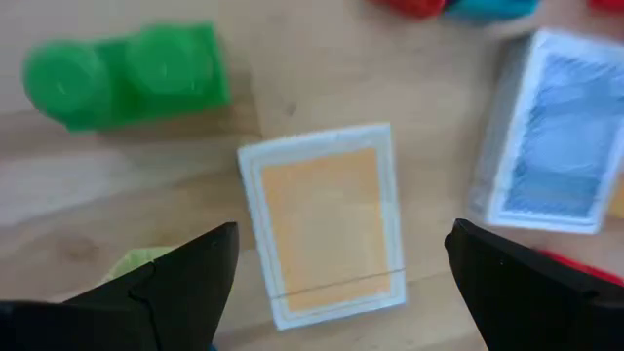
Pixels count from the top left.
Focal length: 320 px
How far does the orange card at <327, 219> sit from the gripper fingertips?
Around 3 centimetres to the orange card at <327, 219>.
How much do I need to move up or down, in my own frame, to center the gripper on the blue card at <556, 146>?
Looks like 2 centimetres up.
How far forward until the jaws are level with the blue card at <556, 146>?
5 centimetres ahead.
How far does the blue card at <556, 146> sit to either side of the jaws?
Close to 10 centimetres to the right.
